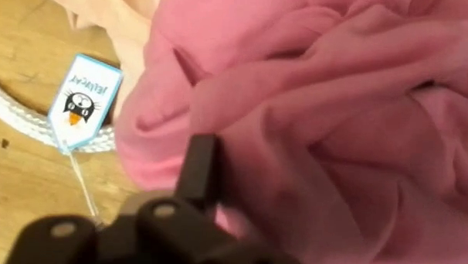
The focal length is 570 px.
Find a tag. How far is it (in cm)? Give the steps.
Location: (88, 89)
Opposite edges: (62, 149), (100, 62)
Apparent size = sqrt((100 - 62)^2 + (149 - 62)^2) = 95 px
True size: about 5.3 cm
Depth = focal length * true size / apparent size = 570 * 5.3 / 95 = 31.8 cm
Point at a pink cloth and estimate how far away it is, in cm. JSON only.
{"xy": [363, 77], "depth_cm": 15.3}
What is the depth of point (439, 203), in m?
0.158
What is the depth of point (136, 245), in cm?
11.1
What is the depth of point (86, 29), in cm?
31.4
